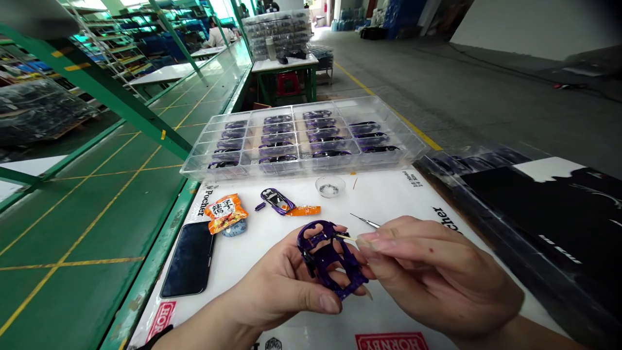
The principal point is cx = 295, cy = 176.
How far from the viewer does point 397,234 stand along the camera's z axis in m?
0.13

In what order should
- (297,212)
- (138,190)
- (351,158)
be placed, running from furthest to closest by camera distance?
(138,190)
(351,158)
(297,212)

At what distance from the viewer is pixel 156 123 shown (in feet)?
1.18

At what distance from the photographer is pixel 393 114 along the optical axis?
433 mm

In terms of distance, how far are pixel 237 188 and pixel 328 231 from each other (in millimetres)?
335

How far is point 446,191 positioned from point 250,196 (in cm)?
61.5

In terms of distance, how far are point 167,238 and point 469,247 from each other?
1.619 feet

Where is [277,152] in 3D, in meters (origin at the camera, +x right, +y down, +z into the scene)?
(-0.049, -0.088, 0.421)

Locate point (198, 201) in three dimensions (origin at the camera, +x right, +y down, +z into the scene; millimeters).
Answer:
(-261, 86, 409)

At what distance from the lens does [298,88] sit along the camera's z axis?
7.559 ft

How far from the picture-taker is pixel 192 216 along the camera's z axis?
0.38 m

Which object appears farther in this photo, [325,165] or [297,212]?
[325,165]

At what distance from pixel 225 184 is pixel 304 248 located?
37.2cm

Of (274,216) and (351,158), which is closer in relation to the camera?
(274,216)

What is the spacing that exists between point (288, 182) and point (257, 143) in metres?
0.20

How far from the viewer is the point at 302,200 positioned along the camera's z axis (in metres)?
0.37

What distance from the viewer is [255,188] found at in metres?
0.42

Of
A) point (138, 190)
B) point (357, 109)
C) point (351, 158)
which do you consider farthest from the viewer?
point (357, 109)

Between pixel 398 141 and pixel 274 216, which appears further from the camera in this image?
pixel 398 141

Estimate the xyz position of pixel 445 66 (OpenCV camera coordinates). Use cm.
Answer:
(193.6, -188.8, 197.2)

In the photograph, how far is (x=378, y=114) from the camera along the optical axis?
0.50m

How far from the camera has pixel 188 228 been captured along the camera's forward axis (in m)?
0.35

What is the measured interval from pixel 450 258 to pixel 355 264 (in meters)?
0.09
